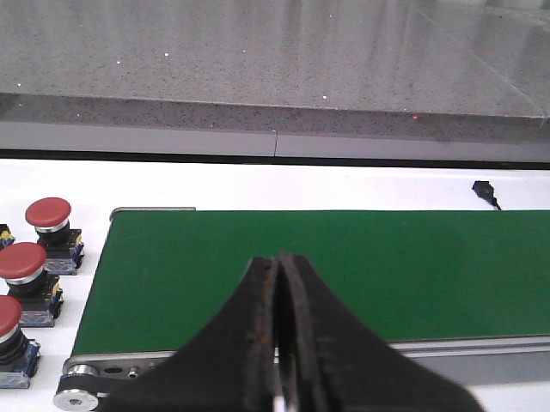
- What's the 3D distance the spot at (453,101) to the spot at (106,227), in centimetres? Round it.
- They're about 49 cm apart.
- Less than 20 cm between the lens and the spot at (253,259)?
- Yes.
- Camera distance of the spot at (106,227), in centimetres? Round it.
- Depth: 48 cm.
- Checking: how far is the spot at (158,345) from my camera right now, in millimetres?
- The spot at (158,345) sits about 299 mm away.
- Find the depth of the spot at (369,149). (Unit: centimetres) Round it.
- Close to 62 cm.
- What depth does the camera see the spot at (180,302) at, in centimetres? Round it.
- Around 33 cm.
